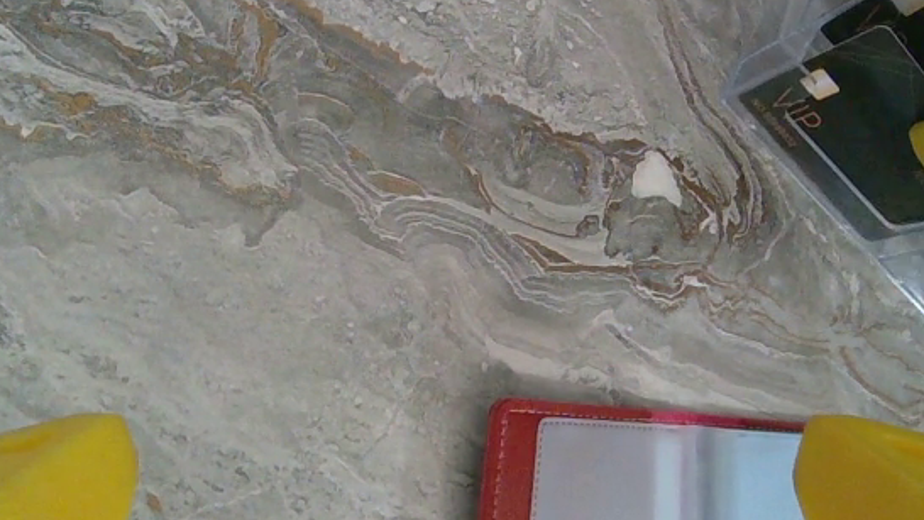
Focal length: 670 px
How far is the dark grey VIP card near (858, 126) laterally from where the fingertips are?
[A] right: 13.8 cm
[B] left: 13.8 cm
[A] right: 13.8 cm
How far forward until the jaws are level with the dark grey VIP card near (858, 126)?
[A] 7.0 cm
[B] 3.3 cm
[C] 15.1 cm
[C] 15.1 cm
